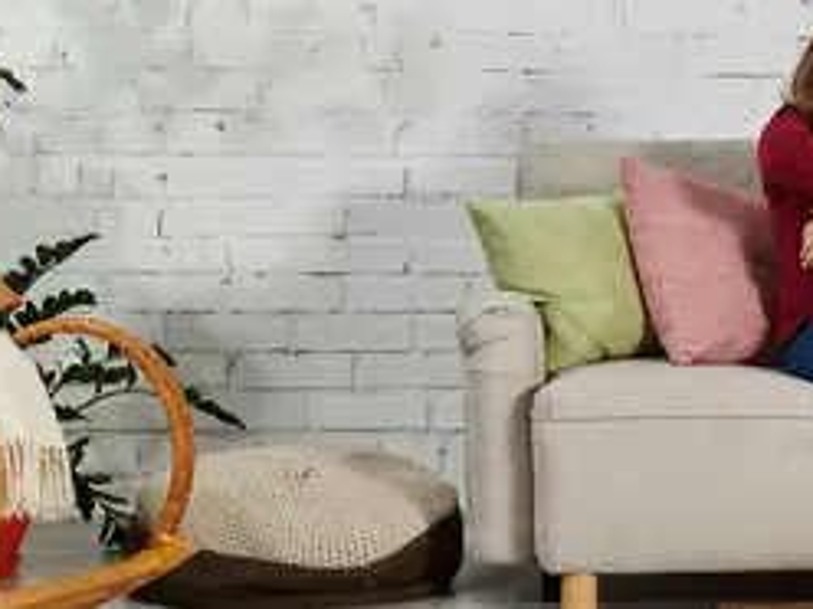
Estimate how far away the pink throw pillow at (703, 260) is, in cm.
404.7
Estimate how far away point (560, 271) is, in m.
4.051
